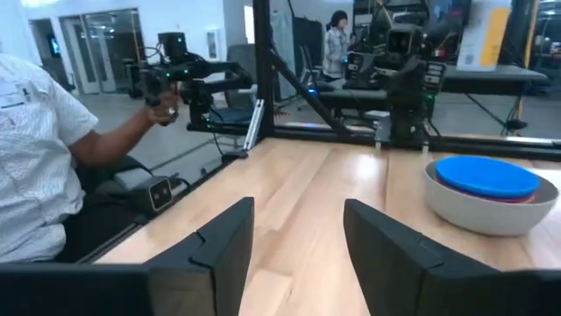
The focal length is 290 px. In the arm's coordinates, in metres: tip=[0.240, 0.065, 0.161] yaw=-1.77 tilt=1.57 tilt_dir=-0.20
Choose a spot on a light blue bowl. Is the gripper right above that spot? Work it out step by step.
Light blue bowl: at (488, 176)
Where the gripper would land: below the picture
Error right in the picture ≈ 0.284 m
Error up in the picture ≈ 0.270 m
Picture right, in the arm's axes = (cos(yaw), sin(yaw)) = (cos(-1.77), sin(-1.77)) = (-0.198, -0.980)
Picture up, in the arm's axes = (-sin(yaw), cos(yaw)) = (0.980, -0.198)
Move = error right · picture right + error up · picture up = 0.284 · (-0.198, -0.980) + 0.270 · (0.980, -0.198) = (0.208, -0.332) m
New position = tip + move = (0.240, 0.065) + (0.208, -0.332) = (0.448, -0.267) m
Length of the move = √(0.208² + (-0.332)²) = 0.392 m
Lined up (within 0.02 m)? 0.392 ≥ 0.02, so no
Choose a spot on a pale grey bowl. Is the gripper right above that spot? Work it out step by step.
Pale grey bowl: at (473, 211)
Where the gripper would land: below the picture
Error right in the picture ≈ 0.247 m
Error up in the picture ≈ 0.233 m
Picture right, in the arm's axes = (cos(yaw), sin(yaw)) = (cos(-1.77), sin(-1.77)) = (-0.198, -0.980)
Picture up, in the arm's axes = (-sin(yaw), cos(yaw)) = (0.980, -0.198)
Move = error right · picture right + error up · picture up = 0.247 · (-0.198, -0.980) + 0.233 · (0.980, -0.198) = (0.179, -0.288) m
New position = tip + move = (0.240, 0.065) + (0.179, -0.288) = (0.419, -0.223) m
Length of the move = √(0.179² + (-0.288)²) = 0.339 m
Lined up (within 0.02 m)? 0.339 ≥ 0.02, so no
